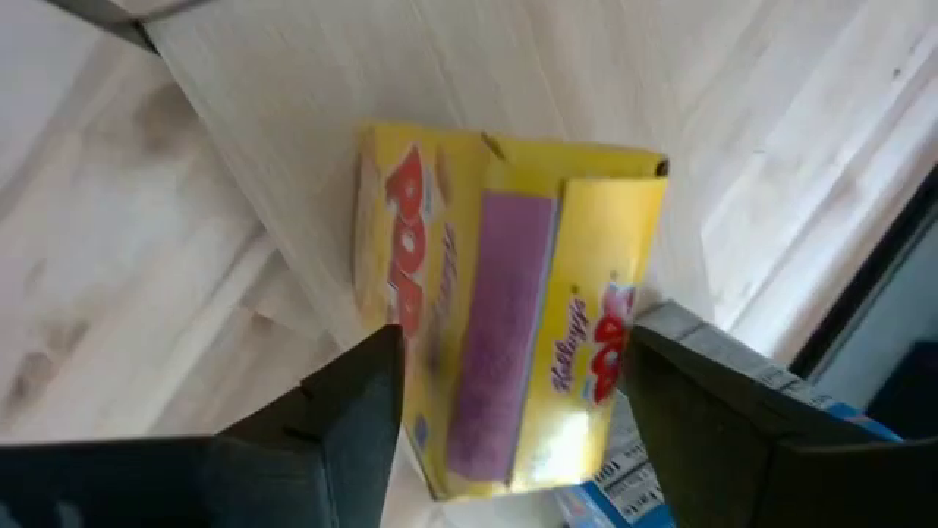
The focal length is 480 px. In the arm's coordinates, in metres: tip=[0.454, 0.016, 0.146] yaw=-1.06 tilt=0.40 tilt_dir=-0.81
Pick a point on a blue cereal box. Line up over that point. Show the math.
Blue cereal box: pixel (633, 480)
Going straight down, the gripper lands at: (516, 348)
Offset right in the image ≈ 0.063 m
Offset up in the image ≈ -0.073 m
Image right, in the arm's axes = (cos(yaw), sin(yaw)) = (cos(-1.06), sin(-1.06)) = (0.489, -0.872)
Image up, in the arm's axes = (-sin(yaw), cos(yaw)) = (0.872, 0.489)
Move = offset right * image right + offset up * image up = 0.063 * (0.489, -0.872) + (-0.073) * (0.872, 0.489) = (-0.033, -0.091) m
Goal = tip + move = (0.454, 0.016) + (-0.033, -0.091) = (0.421, -0.075) m
Length of the move = sqrt((-0.033)^2 + (-0.091)^2) = 0.097 m
Lined up before the move (within 0.02 m)? 0.097 >= 0.02, so no
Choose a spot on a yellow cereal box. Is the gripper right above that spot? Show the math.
Yellow cereal box: pixel (504, 299)
Going straight down, the gripper lands at: (516, 348)
Offset right in the image ≈ -0.013 m
Offset up in the image ≈ 0.019 m
Image right, in the arm's axes = (cos(yaw), sin(yaw)) = (cos(-1.06), sin(-1.06)) = (0.489, -0.872)
Image up, in the arm's axes = (-sin(yaw), cos(yaw)) = (0.872, 0.489)
Move = offset right * image right + offset up * image up = -0.013 * (0.489, -0.872) + 0.019 * (0.872, 0.489) = (0.010, 0.021) m
Goal = tip + move = (0.454, 0.016) + (0.010, 0.021) = (0.464, 0.037) m
Length of the move = sqrt(0.010^2 + 0.021^2) = 0.023 m
Lined up (within 0.02 m)? 0.023 >= 0.02, so no
